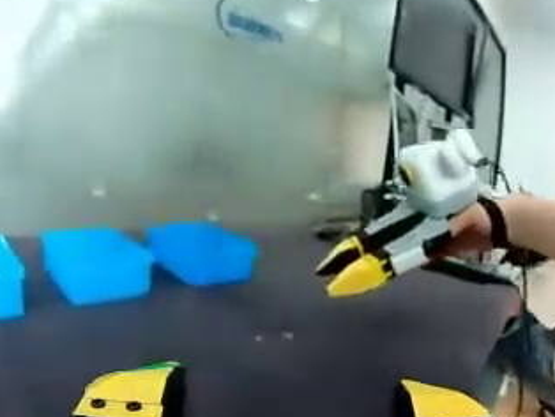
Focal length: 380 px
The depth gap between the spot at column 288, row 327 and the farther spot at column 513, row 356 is 0.402 m.
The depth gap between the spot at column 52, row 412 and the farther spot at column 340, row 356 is 0.159 m.
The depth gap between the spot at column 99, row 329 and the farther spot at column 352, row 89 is 0.956 m.
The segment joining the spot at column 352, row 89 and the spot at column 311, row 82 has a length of 0.237 m.
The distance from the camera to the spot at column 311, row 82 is 1.137 m.
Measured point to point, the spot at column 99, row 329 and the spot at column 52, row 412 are 0.142 m apart.
